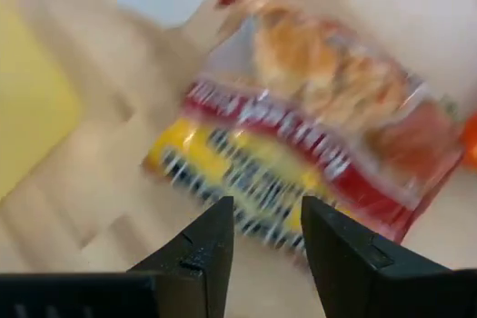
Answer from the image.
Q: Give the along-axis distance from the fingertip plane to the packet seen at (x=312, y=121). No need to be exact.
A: Looks like 1 in.
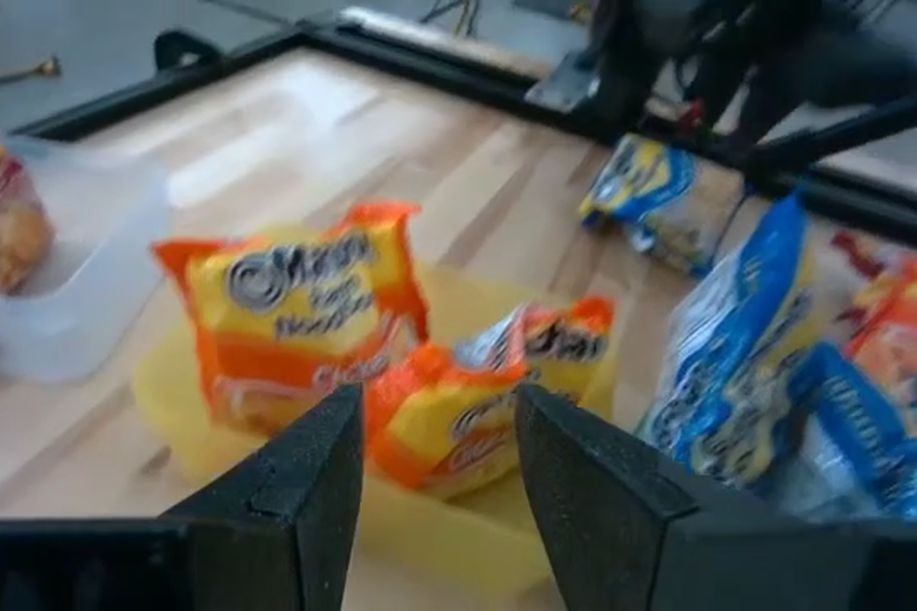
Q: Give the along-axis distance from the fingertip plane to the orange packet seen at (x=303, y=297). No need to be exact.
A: Looks like 4 in.
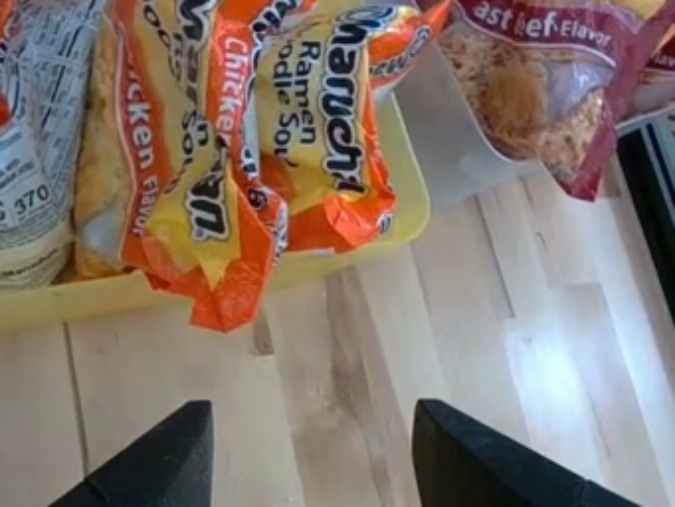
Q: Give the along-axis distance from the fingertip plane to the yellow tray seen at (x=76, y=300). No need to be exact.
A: Looks like 5 in.
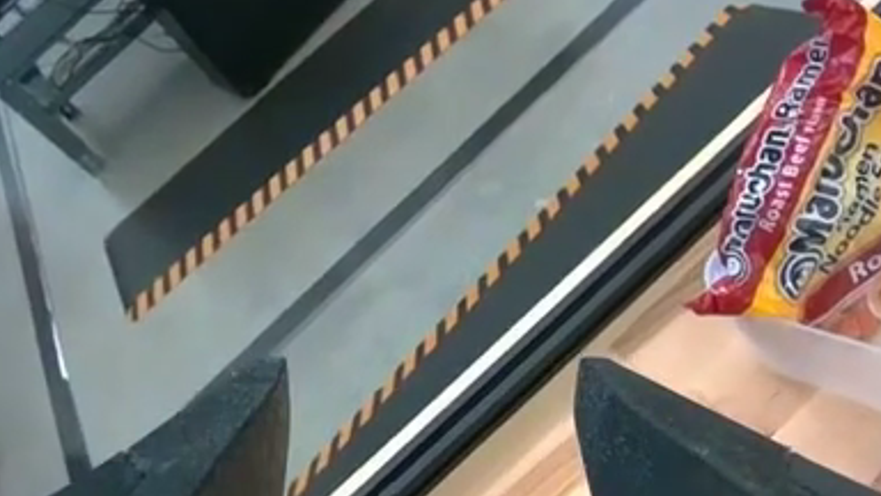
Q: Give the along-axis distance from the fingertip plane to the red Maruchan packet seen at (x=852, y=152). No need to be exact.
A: Looks like 7 in.
